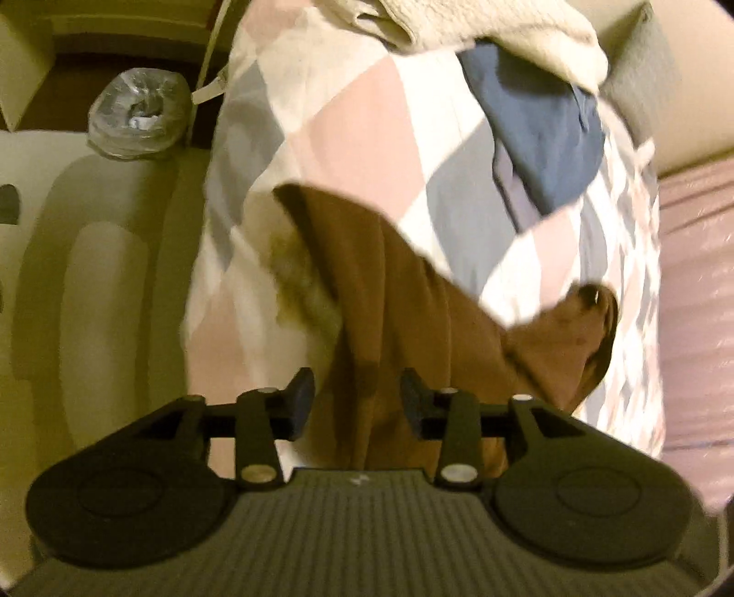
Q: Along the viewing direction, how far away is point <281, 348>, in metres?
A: 0.233 m
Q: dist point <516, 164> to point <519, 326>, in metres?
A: 0.184 m
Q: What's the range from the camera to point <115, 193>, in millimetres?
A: 624 mm
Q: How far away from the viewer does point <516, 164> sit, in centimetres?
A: 34.7 cm
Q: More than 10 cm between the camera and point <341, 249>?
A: yes
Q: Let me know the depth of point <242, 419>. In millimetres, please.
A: 79 mm
